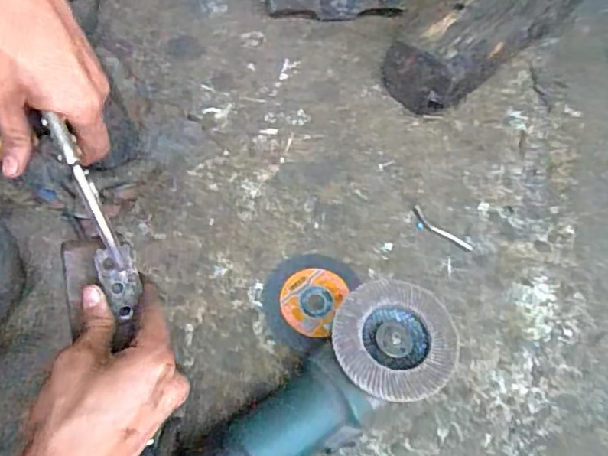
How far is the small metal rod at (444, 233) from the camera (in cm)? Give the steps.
Endpoints: (411, 208), (472, 252)
True size ≈ 7.8 cm
Size in the image = √((472 − 411)² + (252 − 208)²) = 75 px
Focal length ≈ 600 px
Distance from the camera = focal length × true size / size in the image = 600 × 7.8 / 75 = 62.4 cm
